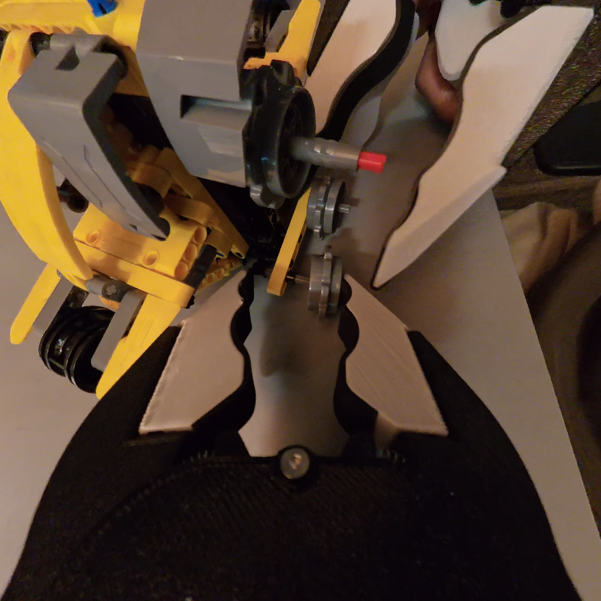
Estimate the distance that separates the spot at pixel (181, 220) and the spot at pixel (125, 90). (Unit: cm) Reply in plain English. Just about 3.8 centimeters.
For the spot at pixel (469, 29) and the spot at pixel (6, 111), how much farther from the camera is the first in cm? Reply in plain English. About 4.0 centimeters further away.
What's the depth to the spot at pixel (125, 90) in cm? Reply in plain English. That's 6.9 centimeters.
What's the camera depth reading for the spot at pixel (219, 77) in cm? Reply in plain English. Maybe 5.2 centimeters.
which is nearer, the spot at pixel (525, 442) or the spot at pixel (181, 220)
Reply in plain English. The spot at pixel (181, 220) is the nearer one.
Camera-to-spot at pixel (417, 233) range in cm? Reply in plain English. The depth is 10.7 centimeters.
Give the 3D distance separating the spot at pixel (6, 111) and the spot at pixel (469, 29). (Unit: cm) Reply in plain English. Approximately 15.6 centimeters.
